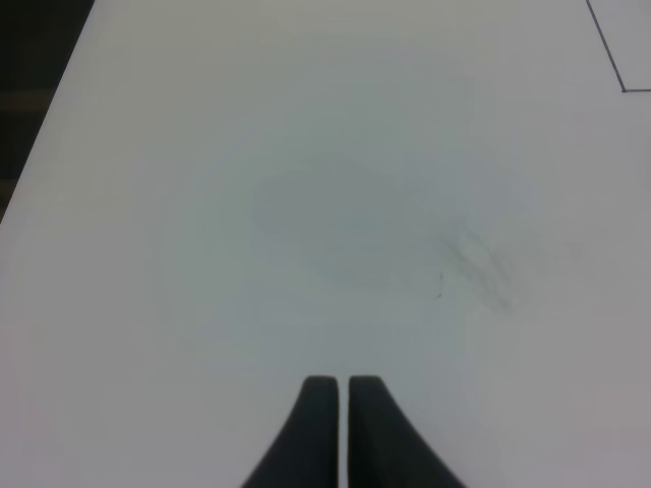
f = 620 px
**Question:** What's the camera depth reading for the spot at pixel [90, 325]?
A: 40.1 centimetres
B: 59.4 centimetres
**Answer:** A

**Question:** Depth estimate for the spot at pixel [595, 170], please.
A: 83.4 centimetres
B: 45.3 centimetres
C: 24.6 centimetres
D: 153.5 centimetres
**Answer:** B

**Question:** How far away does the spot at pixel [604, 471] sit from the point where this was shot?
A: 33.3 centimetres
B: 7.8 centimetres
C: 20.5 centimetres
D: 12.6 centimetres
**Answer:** A

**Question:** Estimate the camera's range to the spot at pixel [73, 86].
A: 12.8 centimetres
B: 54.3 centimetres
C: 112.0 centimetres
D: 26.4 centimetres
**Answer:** B

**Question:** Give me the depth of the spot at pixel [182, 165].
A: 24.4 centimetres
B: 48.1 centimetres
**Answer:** B

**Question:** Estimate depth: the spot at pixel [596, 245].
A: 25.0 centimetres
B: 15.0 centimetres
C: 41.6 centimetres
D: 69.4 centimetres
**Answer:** C

